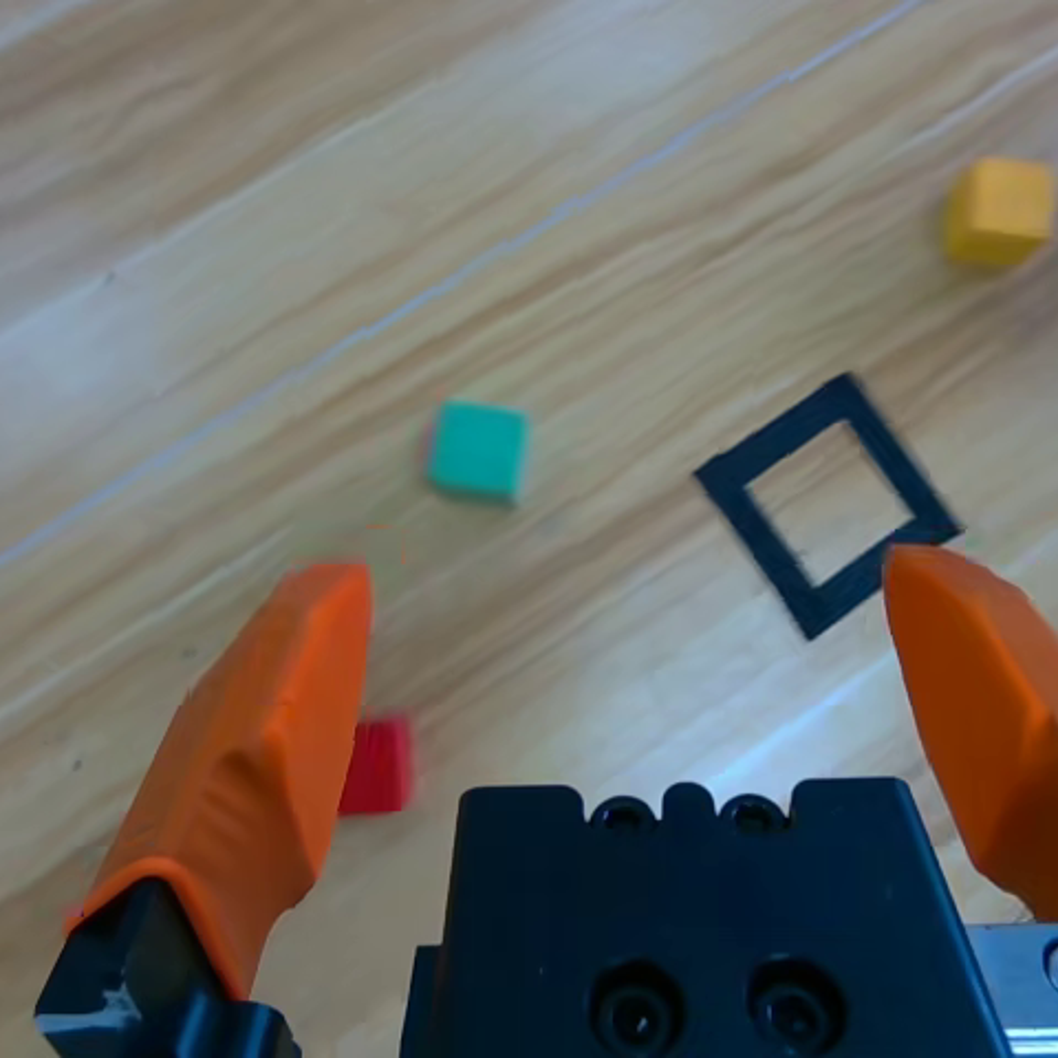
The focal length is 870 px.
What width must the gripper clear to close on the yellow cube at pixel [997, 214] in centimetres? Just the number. 5.2
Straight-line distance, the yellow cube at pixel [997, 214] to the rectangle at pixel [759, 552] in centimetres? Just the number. 20.4
